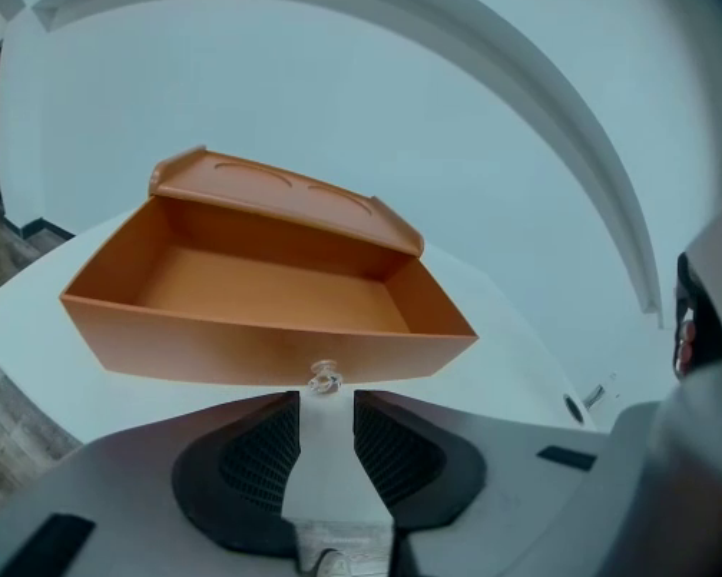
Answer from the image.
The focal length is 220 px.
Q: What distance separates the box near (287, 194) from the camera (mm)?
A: 190mm.
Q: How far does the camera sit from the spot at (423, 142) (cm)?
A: Around 65.7cm.
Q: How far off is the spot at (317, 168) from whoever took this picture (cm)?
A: Close to 68.5cm.
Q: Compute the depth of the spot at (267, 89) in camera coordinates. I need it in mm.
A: Roughly 514mm from the viewpoint.
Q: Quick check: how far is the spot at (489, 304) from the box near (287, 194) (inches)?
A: It comes to 20.1in.
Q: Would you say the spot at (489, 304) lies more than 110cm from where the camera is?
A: No.
